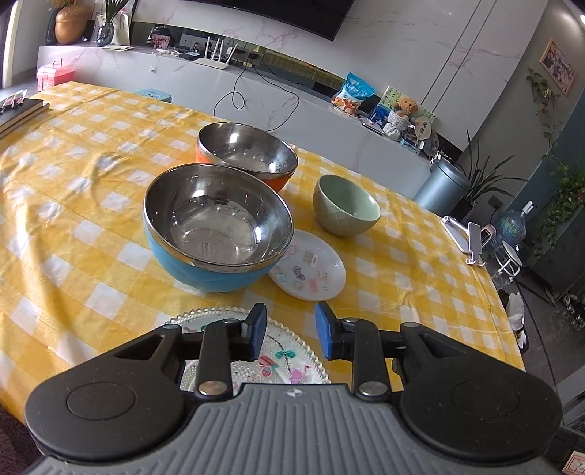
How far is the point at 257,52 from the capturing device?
1.32 metres

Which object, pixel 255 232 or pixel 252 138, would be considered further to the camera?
pixel 252 138

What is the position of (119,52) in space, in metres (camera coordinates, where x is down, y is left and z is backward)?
(-1.153, 1.041, -1.076)

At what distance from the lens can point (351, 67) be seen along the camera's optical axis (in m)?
1.33

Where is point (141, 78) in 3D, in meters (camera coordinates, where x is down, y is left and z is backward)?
(-0.971, 0.886, -1.195)

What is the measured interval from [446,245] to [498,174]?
1.71m

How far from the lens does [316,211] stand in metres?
0.34

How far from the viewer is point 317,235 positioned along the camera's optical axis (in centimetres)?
33.8

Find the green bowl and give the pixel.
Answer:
(345, 205)

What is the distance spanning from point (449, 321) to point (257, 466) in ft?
1.22

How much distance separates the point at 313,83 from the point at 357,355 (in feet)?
5.59

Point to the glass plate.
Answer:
(285,350)

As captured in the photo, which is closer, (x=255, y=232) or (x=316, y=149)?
(x=255, y=232)

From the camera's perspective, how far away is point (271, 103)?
1.31 metres

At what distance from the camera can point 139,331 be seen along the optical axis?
0.17 m

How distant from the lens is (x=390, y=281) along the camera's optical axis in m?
0.33

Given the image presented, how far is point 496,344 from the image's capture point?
0.33 m

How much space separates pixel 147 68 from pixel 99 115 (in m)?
1.24

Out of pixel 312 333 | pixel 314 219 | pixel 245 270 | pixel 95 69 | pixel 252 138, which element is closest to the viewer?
pixel 245 270

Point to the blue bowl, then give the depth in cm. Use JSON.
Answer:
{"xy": [215, 227], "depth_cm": 22.5}
